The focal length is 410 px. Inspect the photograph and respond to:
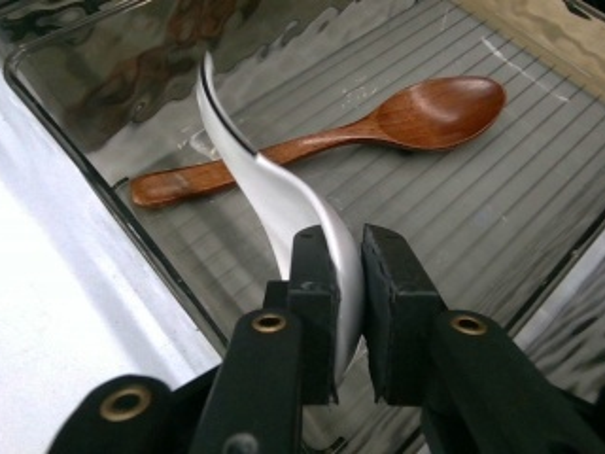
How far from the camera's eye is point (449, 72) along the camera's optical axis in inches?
9.29

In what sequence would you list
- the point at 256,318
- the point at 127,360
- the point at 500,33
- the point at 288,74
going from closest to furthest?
the point at 256,318 → the point at 127,360 → the point at 288,74 → the point at 500,33

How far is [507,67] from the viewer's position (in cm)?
24.0

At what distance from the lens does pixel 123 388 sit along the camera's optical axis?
2.30 inches

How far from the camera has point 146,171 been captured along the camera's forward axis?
0.647ft

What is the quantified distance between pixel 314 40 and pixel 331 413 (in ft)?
0.63

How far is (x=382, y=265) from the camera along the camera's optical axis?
0.279ft

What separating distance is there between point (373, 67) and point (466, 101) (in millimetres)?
63

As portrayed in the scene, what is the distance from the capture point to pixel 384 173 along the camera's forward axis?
20.2 cm

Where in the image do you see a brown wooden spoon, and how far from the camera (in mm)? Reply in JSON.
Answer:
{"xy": [348, 133], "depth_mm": 197}

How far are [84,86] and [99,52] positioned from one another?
14 millimetres

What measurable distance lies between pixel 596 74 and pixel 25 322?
1.026 feet

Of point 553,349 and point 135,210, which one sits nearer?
point 553,349

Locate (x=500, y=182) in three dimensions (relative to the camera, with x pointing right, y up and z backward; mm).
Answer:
(98, 22, -203)

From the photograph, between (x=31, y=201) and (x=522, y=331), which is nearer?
(x=522, y=331)

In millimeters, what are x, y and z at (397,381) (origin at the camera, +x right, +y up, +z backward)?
(18, -28, -75)

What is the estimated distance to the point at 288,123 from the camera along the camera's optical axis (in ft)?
0.70

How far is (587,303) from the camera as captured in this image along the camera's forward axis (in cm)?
17.4
